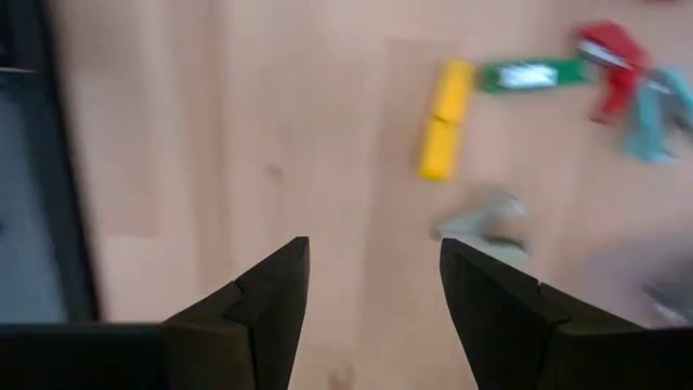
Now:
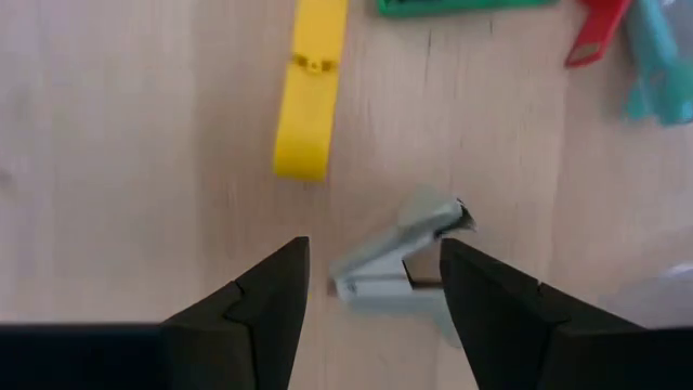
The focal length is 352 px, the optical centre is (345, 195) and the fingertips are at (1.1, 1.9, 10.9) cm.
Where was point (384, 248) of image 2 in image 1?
[470, 217]
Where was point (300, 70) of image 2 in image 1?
[442, 127]
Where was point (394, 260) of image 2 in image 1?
[475, 225]
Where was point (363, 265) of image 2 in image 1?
[457, 226]
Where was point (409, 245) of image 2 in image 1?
[484, 217]
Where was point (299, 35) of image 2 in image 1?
[444, 108]
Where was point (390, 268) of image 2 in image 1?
[473, 229]
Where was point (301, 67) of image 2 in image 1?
[443, 125]
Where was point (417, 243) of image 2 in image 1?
[488, 216]
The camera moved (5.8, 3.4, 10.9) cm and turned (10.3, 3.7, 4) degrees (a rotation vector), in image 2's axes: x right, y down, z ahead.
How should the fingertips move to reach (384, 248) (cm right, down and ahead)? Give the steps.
In image 1: (470, 217)
Lens distortion: small
Without the rotation = (470, 217) rotated by (-10.3, -3.7, -4) degrees = (451, 273)
Disparity in x = 451 − 384 = 67 px
Pixels from centre = 451 − 345 = 106 px
Depth = (focal length × move right − pixels from centre × move ahead) ÷ disparity = (352 × 5.8 − 106 × 10.9) ÷ 67 = (2041.6 − 1155.4) ÷ 67 = 886.2 ÷ 67 = 13.2 cm
Right of the camera = (x − centre x) × depth ÷ focal length = (384 − 345) × 13.2 ÷ 352 = 1.5 cm
Down from the camera = (y − centre y) × depth ÷ focal length = (248 − 195) × 13.2 ÷ 352 = 2.0 cm
Offset = (right, down, depth) − fingertips = (1.5, 2.0, 13.2) − (1.1, 1.9, 10.9) = (0.4, 0.1, 2.3) cm
Would closing now pinch that exact spot? no
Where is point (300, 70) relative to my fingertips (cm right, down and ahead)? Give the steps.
In image 1: (442, 127)
Lens distortion: small
Without the rotation = (442, 127) rotated by (-10.3, -3.7, -4) degrees = (414, 186)
Disparity in y = 186 − 70 = 116 px
Pixels from centre = 186 − 195 = -9 px
Depth = (focal length × move down − pixels from centre × move ahead) ÷ disparity = (352 × 3.4 − (-9) × 10.9) ÷ 116 = (1196.8 − (-98.1)) ÷ 116 = 1294.9 ÷ 116 = 11.2 cm
Right of the camera = (x − centre x) × depth ÷ focal length = (300 − 345) × 11.2 ÷ 352 = -1.4 cm
Down from the camera = (y − centre y) × depth ÷ focal length = (70 − 195) × 11.2 ÷ 352 = -4.0 cm
Offset = (right, down, depth) − fingertips = (-1.4, -4.0, 11.2) − (1.1, 1.9, 10.9) = (-2.5, -5.9, 0.3) cm
Would closing now pinch that exact spot? no
